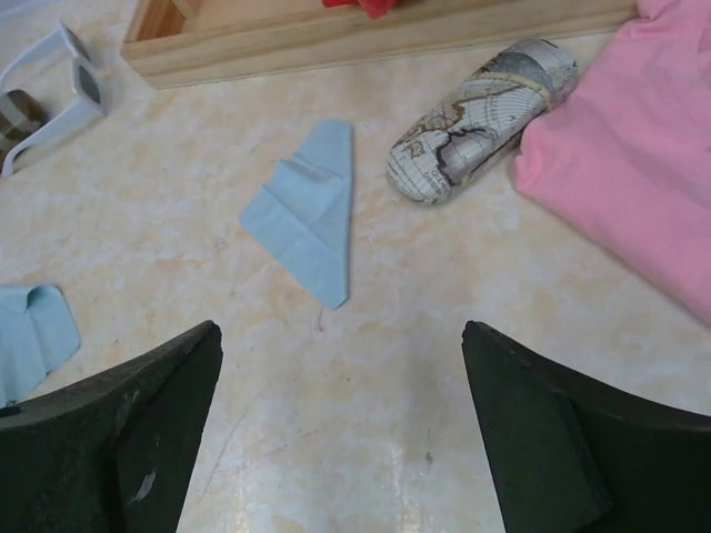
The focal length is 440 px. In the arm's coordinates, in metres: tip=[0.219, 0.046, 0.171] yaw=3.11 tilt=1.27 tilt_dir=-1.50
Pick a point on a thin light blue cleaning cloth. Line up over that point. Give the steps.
Thin light blue cleaning cloth: pixel (297, 215)
Where the gripper would land: (420, 386)
Offset right in the image ≈ -0.096 m
Offset up in the image ≈ 0.143 m
Image right, in the arm's axes = (cos(yaw), sin(yaw)) = (cos(3.11), sin(3.11)) = (-1.000, 0.032)
Image up, in the arm's axes = (-sin(yaw), cos(yaw)) = (-0.032, -1.000)
Move = offset right × image right + offset up × image up = -0.096 × (-1.000, 0.032) + 0.143 × (-0.032, -1.000) = (0.091, -0.146) m
Goal = tip + move = (0.219, 0.046) + (0.091, -0.146) = (0.310, -0.100) m
Length of the move = √(0.091² + (-0.146)²) = 0.172 m
Lined up to begin with (within 0.02 m)? 0.172 ≥ 0.02, so no
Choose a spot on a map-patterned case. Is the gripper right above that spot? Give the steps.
Map-patterned case: pixel (456, 143)
Where the gripper would land: (420, 386)
Offset right in the image ≈ 0.041 m
Offset up in the image ≈ 0.158 m
Image right, in the arm's axes = (cos(yaw), sin(yaw)) = (cos(3.11), sin(3.11)) = (-1.000, 0.032)
Image up, in the arm's axes = (-sin(yaw), cos(yaw)) = (-0.032, -1.000)
Move = offset right × image right + offset up × image up = 0.041 × (-1.000, 0.032) + 0.158 × (-0.032, -1.000) = (-0.046, -0.157) m
Goal = tip + move = (0.219, 0.046) + (-0.046, -0.157) = (0.173, -0.111) m
Length of the move = √((-0.046)² + (-0.157)²) = 0.164 m
Lined up (within 0.02 m)? 0.164 ≥ 0.02, so no
